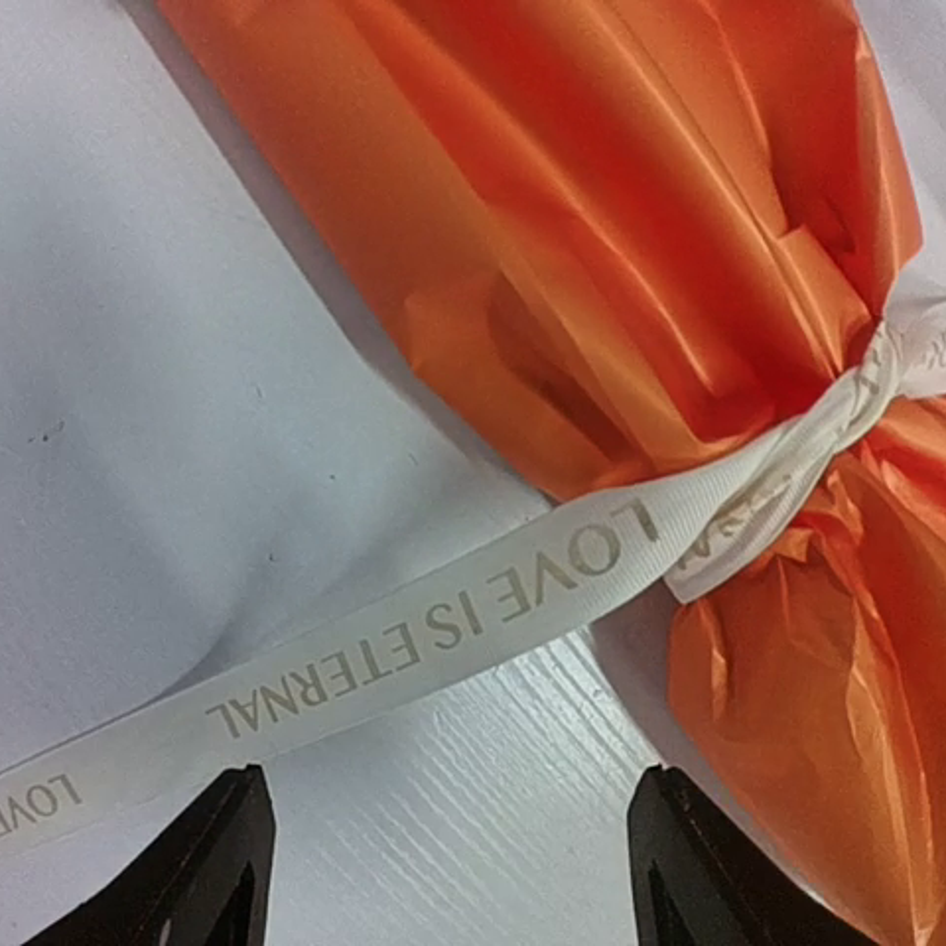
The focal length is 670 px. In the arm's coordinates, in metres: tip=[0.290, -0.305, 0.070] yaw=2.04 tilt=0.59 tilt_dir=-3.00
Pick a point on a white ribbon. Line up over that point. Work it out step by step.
White ribbon: at (694, 527)
Spot straight below the gripper: (406, 697)
Gap right in the image ~ 0.045 m
Gap up in the image ~ 0.041 m
Image right, in the arm's axes = (cos(yaw), sin(yaw)) = (cos(2.04), sin(2.04)) = (-0.452, 0.892)
Image up, in the arm's axes = (-sin(yaw), cos(yaw)) = (-0.892, -0.452)
Move = gap right * image right + gap up * image up = 0.045 * (-0.452, 0.892) + 0.041 * (-0.892, -0.452) = (-0.057, 0.022) m
Target = tip + move = (0.290, -0.305) + (-0.057, 0.022) = (0.233, -0.283) m
Distance to move = sqrt((-0.057)**2 + 0.022**2) = 0.061 m
Already lined up (within 0.02 m)? 0.061 >= 0.02, so no
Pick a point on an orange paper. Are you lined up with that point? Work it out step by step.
Orange paper: at (623, 217)
Spot straight below the gripper: (406, 697)
Gap right in the image ~ 0.028 m
Gap up in the image ~ 0.096 m
Image right, in the arm's axes = (cos(yaw), sin(yaw)) = (cos(2.04), sin(2.04)) = (-0.452, 0.892)
Image up, in the arm's axes = (-sin(yaw), cos(yaw)) = (-0.892, -0.452)
Move = gap right * image right + gap up * image up = 0.028 * (-0.452, 0.892) + 0.096 * (-0.892, -0.452) = (-0.098, -0.018) m
Target = tip + move = (0.290, -0.305) + (-0.098, -0.018) = (0.192, -0.323) m
Distance to move = sqrt((-0.098)**2 + (-0.018)**2) = 0.100 m
Lined up (within 0.02 m)? 0.100 >= 0.02, so no
